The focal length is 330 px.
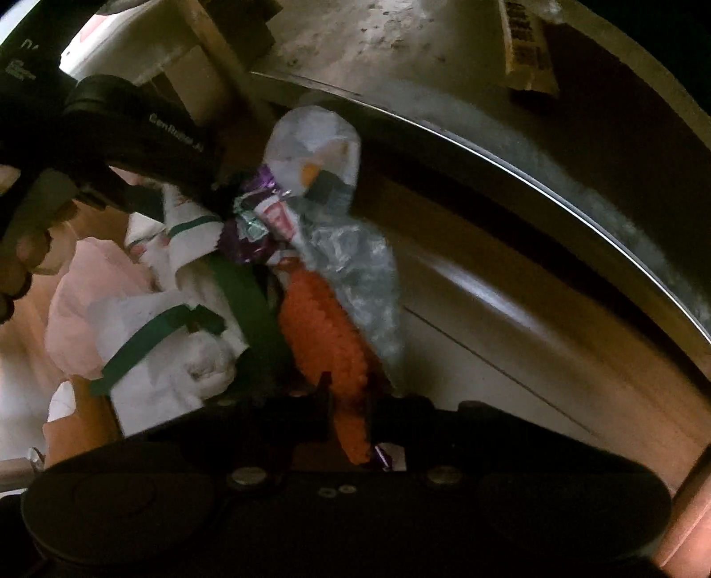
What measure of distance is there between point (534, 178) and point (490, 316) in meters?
0.125

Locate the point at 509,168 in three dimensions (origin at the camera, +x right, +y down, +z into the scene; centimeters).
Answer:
(7.3, -6.2, 13.1)

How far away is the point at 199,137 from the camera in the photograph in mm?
130

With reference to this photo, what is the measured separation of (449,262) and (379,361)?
129mm

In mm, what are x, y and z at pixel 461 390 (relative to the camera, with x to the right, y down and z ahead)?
(82, 65, 228)

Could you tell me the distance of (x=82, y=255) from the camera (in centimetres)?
19.9

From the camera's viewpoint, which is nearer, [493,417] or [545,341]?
[493,417]

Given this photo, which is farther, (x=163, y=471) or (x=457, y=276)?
(x=457, y=276)

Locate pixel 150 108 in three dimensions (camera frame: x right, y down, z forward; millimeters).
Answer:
(-83, -80, 101)

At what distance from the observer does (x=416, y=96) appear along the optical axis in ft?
0.468

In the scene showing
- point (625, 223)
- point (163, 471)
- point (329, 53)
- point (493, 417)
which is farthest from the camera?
point (329, 53)

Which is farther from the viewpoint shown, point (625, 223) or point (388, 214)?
point (388, 214)

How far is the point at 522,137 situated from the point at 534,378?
0.171 meters

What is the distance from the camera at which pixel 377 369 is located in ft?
0.464

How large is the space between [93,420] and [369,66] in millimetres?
378

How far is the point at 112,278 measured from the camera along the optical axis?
0.197 m

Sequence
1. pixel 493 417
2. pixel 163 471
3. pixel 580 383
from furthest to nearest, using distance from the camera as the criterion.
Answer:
pixel 580 383
pixel 493 417
pixel 163 471

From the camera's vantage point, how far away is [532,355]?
0.720 feet

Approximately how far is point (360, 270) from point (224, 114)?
0.900ft

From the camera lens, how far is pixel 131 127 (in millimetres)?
98

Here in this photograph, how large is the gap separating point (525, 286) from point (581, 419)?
0.119m

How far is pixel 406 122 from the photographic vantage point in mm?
145

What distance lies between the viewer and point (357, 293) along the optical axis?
149 millimetres
